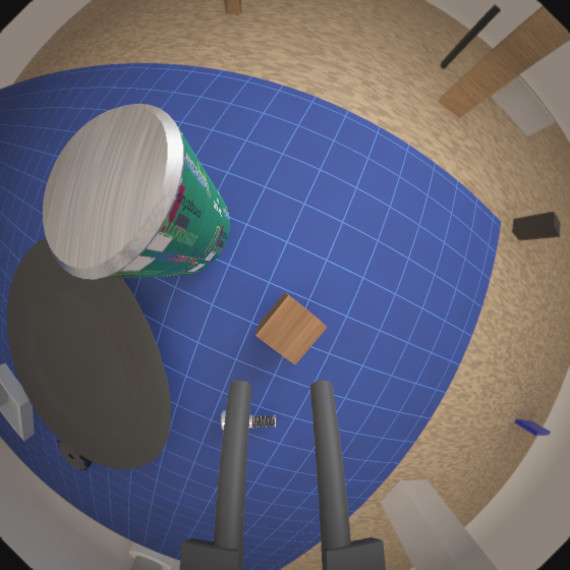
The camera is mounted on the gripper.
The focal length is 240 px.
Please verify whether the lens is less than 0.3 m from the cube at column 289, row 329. yes
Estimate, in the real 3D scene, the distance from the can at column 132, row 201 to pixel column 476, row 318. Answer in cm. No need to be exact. 29 cm
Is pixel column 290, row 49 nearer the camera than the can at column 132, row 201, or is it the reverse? the can at column 132, row 201
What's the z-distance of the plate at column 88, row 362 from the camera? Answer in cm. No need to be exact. 16 cm
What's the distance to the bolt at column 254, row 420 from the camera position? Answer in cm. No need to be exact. 17 cm
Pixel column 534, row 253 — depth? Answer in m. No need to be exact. 1.22 m
